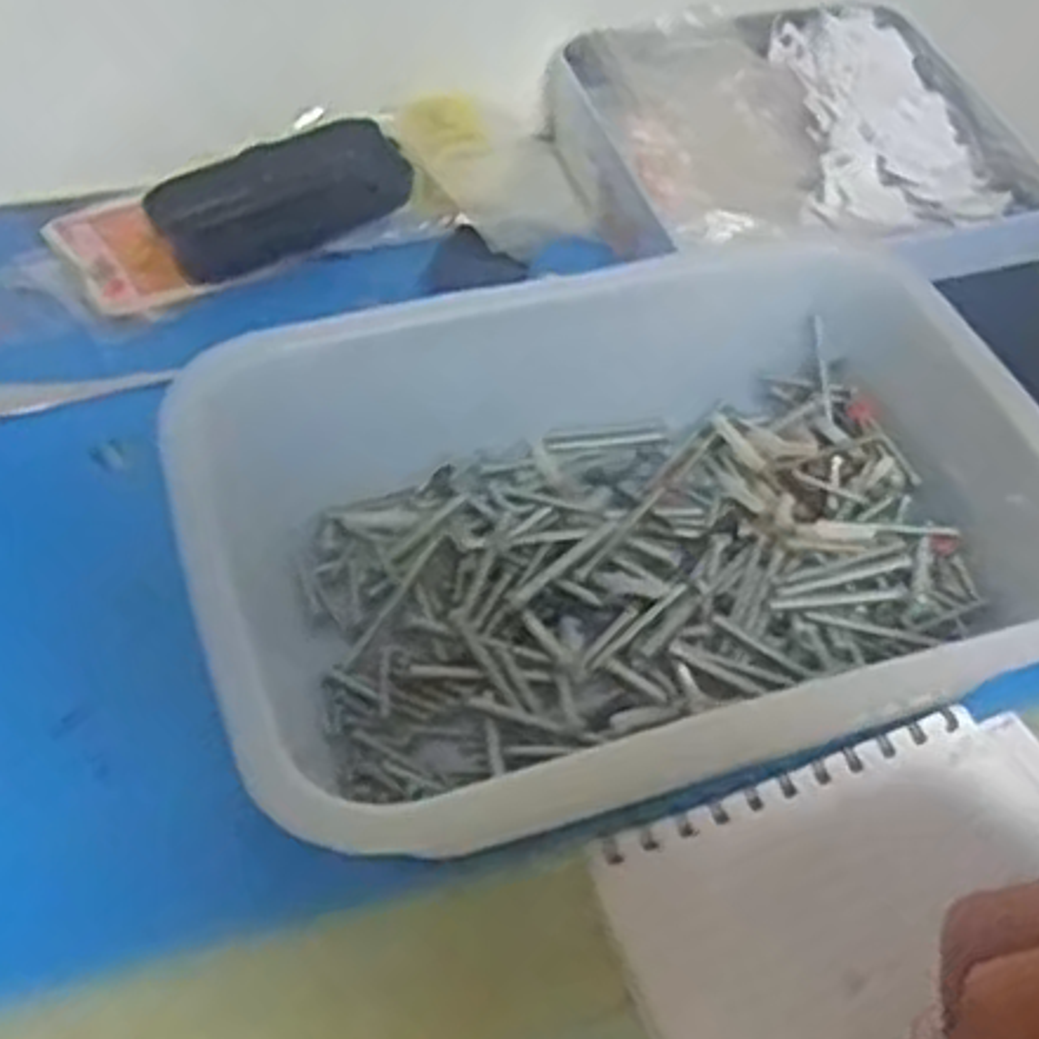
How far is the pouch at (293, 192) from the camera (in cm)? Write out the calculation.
Endpoints: (159, 239), (405, 155)
Real size ≈ 11.4 cm
Apparent size = √((405 − 159)² + (239 − 155)²) = 260 px
Focal length ≈ 1340 px
Depth = focal length × real size / apparent size = 1340 × 11.4 / 260 = 58.8 cm
